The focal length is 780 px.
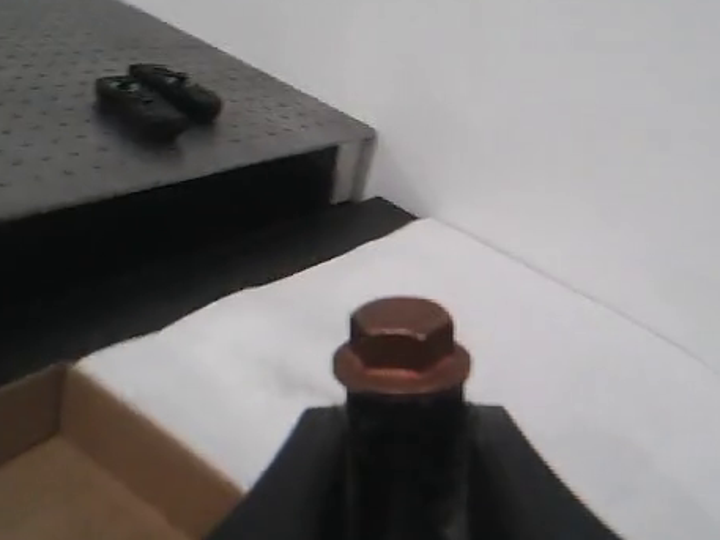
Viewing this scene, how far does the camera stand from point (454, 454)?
0.348ft

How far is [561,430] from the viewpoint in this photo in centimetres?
46.7

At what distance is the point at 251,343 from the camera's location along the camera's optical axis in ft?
1.45

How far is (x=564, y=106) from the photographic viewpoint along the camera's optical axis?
0.57m

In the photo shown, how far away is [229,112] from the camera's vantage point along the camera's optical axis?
597 millimetres

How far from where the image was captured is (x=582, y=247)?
59.5 cm

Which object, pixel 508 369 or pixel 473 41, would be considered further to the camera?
pixel 473 41

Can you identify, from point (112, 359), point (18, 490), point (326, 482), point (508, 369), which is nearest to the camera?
point (326, 482)

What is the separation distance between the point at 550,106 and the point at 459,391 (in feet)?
1.66

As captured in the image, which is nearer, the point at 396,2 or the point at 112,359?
the point at 112,359

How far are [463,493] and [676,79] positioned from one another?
48.2cm

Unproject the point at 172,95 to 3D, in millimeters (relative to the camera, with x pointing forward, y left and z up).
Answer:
(559, 133, 125)

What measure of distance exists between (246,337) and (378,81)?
0.30 m

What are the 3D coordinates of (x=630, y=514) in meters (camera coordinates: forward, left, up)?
(0.421, -0.146, -0.132)

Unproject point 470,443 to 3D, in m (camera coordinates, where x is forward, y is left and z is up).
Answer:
(0.103, -0.015, -0.023)

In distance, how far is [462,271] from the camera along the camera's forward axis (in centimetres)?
58.4

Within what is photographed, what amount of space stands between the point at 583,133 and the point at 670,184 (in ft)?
0.24

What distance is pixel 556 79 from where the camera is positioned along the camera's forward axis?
1.848ft

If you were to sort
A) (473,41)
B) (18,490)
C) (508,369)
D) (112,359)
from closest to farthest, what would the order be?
(18,490), (112,359), (508,369), (473,41)

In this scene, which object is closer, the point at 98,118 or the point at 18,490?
the point at 18,490

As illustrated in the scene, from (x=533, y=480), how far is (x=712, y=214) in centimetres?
49.8

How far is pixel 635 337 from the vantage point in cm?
57.9

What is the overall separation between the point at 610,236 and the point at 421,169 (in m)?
0.17
